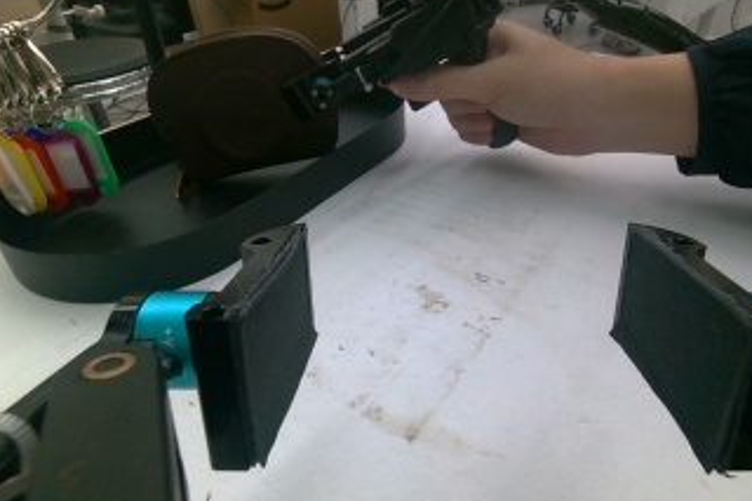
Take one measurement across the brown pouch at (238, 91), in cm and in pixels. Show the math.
Real size ≈ 8.5 cm
Endpoints: (225, 31), (256, 169)
Size in pixels = √((256 − 225)² + (169 − 31)²) = 141 px
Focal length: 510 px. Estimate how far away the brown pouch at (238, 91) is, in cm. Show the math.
Depth = focal length × real size ÷ size in pixels = 510 × 8.5 ÷ 141 = 30.7 cm
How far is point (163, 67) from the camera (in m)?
0.290
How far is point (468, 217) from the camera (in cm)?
31.3
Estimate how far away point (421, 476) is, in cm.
17.9
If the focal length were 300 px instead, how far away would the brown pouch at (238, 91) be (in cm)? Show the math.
Depth = focal length × real size ÷ size in pixels = 300 × 8.5 ÷ 141 = 18.1 cm
